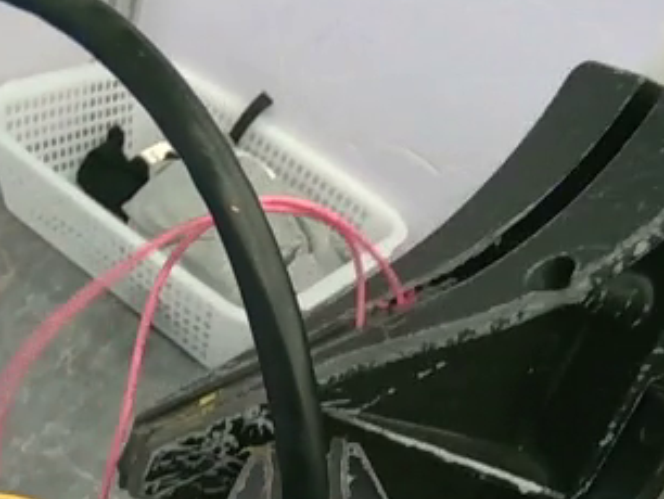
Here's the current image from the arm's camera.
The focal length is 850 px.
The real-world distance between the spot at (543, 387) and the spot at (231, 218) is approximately 8cm.
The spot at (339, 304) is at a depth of 16cm.
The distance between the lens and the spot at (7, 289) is 72cm.
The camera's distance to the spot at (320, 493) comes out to 11cm.
